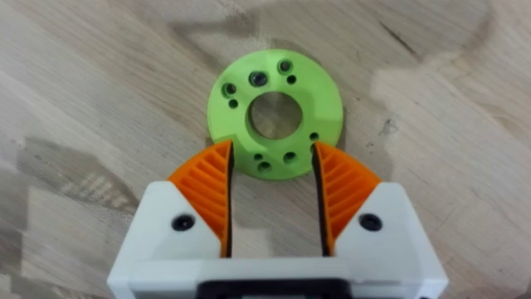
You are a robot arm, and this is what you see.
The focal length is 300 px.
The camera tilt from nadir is 19 degrees.
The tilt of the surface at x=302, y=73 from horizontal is 8 degrees.
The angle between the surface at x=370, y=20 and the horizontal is 0 degrees.
